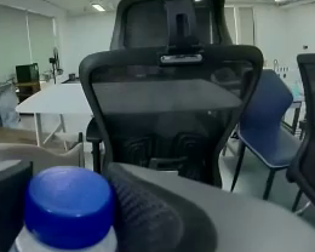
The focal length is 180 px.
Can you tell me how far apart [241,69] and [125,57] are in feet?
1.03

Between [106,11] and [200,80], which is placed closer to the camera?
[200,80]

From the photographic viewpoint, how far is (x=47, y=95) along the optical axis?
1008 mm

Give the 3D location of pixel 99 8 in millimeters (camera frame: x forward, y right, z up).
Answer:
(4203, -1356, 3179)

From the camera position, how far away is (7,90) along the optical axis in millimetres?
2381

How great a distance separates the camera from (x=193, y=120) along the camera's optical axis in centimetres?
61.3

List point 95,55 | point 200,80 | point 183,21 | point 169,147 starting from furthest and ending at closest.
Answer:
point 169,147
point 200,80
point 95,55
point 183,21

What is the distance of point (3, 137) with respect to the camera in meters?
1.99

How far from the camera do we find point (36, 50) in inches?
152.57

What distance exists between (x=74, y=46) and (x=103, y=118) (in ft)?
16.75

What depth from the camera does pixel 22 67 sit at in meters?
3.05

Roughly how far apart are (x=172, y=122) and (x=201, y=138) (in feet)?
0.44

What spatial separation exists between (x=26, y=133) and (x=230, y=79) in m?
2.67

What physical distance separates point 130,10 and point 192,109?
1.092ft

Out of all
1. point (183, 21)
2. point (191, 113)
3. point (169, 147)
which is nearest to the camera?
point (183, 21)

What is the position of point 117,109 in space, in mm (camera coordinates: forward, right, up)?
(543, -116, 46)

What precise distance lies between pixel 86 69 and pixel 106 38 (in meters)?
4.90

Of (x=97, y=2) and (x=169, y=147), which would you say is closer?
(x=169, y=147)

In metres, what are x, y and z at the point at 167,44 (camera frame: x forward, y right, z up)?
(0.388, 0.031, 0.172)

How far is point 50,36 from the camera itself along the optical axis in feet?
14.09

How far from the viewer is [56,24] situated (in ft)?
13.52

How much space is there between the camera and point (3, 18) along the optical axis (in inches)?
92.48

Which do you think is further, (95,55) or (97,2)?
(97,2)
